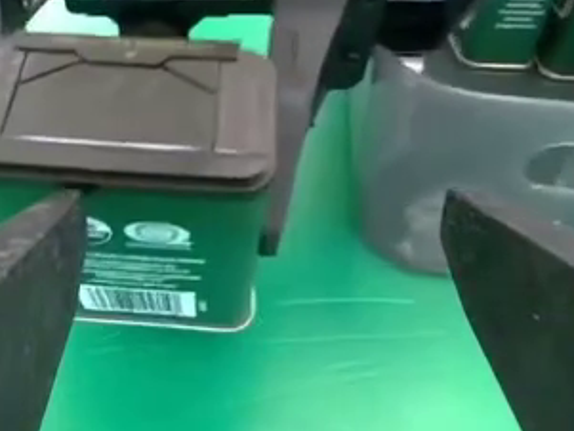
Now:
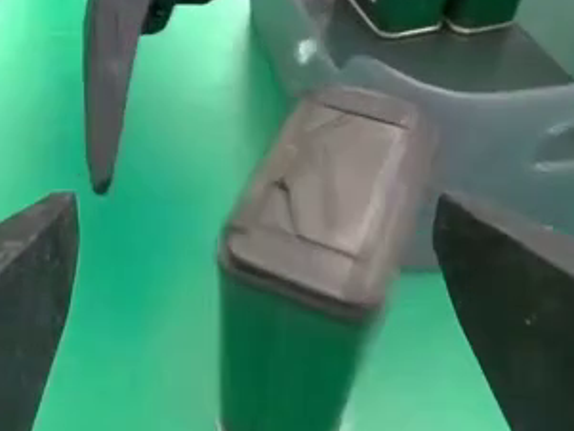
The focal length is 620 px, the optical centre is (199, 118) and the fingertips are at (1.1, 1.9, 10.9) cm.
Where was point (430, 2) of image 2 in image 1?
[520, 39]
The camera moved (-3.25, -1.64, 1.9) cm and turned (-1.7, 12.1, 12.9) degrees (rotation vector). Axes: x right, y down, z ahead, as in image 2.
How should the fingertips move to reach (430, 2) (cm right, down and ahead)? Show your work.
Same point in image 1: (520, 39)
Lens distortion: small
Without the rotation = (520, 39) rotated by (1.7, -12.1, -12.9) degrees = (345, -24)
Shift in x = 345 - 430 = -85 px
Pixels from centre = 345 - 199 = 146 px
Depth = (focal length · move right - pixels from centre · move ahead) / shift = (620 · (-3.25) - 146 · 1.9) / (-85) = (-2015 - 277.4) / (-85) = -2292.4 / (-85) = 27.0 cm
Right of the camera = (x - centre x) · depth / focal length = (430 - 199) · 27.0 / 620 = 10.1 cm
Down from the camera = (y - centre y) · depth / focal length = (2 - 118) · 27.0 / 620 = -5.1 cm
From the fingertips = (right, down, depth) - fingertips = (10.1, -5.1, 27.0) - (1.1, 1.9, 10.9) = (9.0, -7.0, 16.1) cm
Between the fingers? no
